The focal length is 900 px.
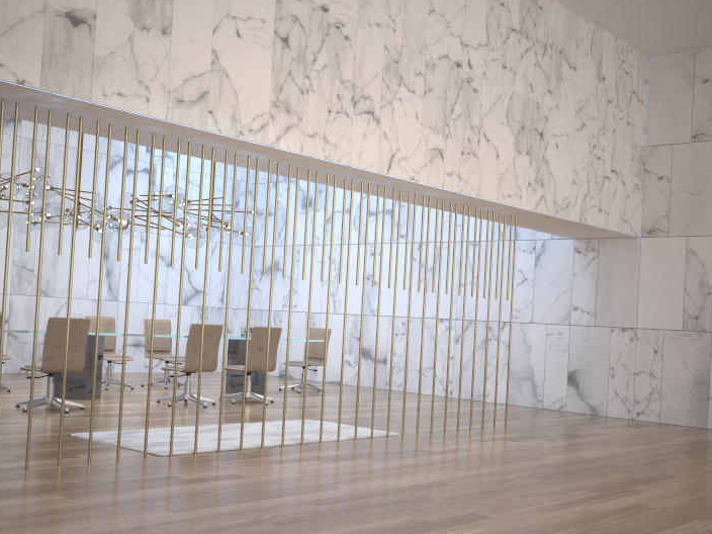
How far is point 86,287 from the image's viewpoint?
590 inches

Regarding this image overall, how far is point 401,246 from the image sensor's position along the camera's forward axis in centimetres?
1525

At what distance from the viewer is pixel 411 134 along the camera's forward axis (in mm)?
8642

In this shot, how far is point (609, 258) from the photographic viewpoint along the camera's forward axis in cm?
1275

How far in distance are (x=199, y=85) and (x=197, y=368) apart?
15.6ft

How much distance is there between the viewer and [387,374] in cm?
1521

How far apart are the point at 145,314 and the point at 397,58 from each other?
29.2ft

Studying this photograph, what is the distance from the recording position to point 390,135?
841 cm

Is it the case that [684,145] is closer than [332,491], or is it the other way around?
[332,491]

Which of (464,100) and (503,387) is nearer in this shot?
(464,100)

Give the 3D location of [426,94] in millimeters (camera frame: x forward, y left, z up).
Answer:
(8824, -682, 1677)

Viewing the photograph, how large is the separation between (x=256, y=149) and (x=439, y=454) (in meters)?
3.07

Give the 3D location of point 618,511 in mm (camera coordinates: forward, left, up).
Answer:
(5773, -1684, -1570)

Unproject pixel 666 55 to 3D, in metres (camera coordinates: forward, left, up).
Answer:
(12.46, -4.23, 2.88)

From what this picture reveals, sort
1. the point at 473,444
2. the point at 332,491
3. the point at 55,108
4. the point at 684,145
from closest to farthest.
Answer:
the point at 332,491 → the point at 55,108 → the point at 473,444 → the point at 684,145

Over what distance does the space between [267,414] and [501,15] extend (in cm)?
513

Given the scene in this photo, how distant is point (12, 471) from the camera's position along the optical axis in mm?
5825

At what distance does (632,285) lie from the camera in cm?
1249

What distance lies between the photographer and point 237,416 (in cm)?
989

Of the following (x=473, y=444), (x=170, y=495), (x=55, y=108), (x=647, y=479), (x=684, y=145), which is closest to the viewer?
(x=170, y=495)

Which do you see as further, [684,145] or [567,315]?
[567,315]

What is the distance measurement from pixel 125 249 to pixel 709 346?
31.2 ft

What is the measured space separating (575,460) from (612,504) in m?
1.99
